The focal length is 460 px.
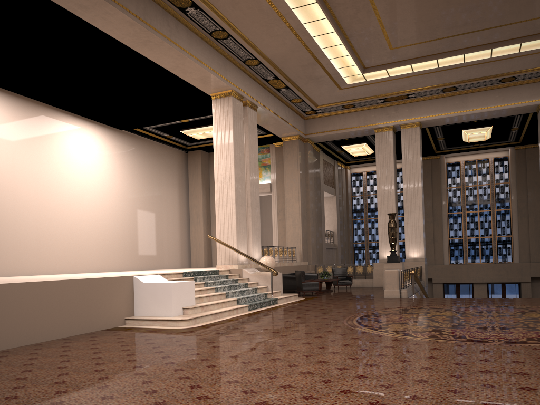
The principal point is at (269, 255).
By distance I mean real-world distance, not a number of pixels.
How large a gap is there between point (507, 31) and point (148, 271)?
42.5ft

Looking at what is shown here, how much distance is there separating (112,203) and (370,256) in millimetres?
14683

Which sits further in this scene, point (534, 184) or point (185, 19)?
point (534, 184)

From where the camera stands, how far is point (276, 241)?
2047cm

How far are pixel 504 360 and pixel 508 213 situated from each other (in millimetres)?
20796

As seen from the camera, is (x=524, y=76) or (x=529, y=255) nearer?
(x=524, y=76)

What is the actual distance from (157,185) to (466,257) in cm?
1585

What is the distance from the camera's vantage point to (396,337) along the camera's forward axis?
682 cm

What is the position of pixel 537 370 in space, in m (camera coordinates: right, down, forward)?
(2.65, 1.13, 4.60)

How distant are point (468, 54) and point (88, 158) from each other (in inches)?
506

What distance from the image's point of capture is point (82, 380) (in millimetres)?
4795

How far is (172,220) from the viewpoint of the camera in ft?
67.3

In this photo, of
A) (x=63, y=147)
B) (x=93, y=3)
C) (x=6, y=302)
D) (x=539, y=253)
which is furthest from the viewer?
(x=539, y=253)

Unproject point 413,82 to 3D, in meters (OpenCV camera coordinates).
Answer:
(5.04, -6.12, 16.35)

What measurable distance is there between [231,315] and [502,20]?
35.0 feet

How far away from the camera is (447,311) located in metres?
9.68

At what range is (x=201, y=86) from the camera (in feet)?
44.7

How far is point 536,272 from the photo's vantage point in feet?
72.0

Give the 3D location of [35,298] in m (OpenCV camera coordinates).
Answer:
(-3.69, 0.67, 7.30)

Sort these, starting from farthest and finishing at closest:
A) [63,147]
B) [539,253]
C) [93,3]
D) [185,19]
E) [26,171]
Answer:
[539,253] → [63,147] → [26,171] → [185,19] → [93,3]

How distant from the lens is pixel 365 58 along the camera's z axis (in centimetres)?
1462

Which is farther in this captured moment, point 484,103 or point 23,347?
point 484,103

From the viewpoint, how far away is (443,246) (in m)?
24.0
